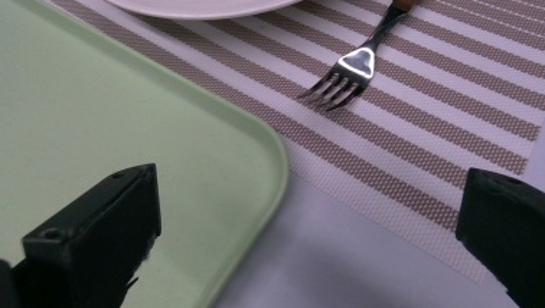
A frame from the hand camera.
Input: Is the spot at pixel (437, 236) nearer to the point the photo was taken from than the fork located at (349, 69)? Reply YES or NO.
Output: YES
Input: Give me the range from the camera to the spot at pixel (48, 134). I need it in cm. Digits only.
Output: 17.8
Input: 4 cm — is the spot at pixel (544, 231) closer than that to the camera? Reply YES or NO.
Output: NO
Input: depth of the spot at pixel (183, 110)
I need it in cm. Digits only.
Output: 17.8
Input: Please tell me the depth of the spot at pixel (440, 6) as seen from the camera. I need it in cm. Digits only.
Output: 20.6
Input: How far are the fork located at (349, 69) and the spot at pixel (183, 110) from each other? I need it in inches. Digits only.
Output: 3.9
